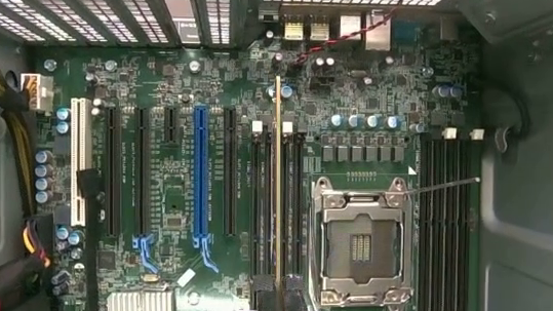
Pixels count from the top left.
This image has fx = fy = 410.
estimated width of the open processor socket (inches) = 3
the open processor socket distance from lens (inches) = 12
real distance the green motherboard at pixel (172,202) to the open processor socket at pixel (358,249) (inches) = 5
